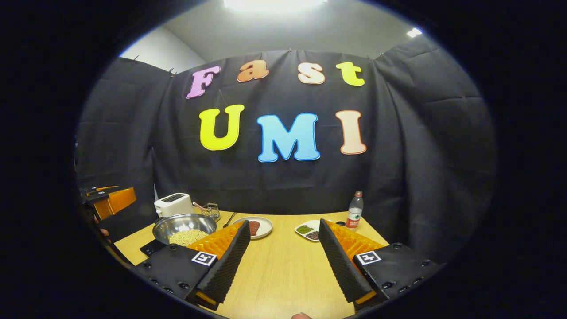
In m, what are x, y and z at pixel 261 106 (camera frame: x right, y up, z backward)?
(-0.143, 0.396, -0.824)

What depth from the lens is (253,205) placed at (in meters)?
0.841

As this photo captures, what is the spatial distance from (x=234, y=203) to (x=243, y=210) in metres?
0.080

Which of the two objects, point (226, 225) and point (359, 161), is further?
point (359, 161)

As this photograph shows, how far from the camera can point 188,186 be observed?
0.857 metres

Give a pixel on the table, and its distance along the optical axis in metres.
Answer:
(283,270), 0.335 metres

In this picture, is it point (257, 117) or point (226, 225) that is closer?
point (226, 225)

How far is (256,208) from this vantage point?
0.841 metres

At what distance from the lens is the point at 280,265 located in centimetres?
36.5

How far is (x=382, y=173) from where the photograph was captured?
0.743 metres

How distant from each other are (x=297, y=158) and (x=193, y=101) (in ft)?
3.006

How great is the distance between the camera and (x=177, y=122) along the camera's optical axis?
0.833 m

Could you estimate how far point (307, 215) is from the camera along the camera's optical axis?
2.539 ft

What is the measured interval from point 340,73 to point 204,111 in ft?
3.331

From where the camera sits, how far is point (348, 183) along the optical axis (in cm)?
79.2

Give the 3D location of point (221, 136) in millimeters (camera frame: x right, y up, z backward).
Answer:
(-402, 189, -838)

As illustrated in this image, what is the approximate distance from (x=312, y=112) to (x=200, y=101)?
31.87 inches

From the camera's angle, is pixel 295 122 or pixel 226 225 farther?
pixel 295 122
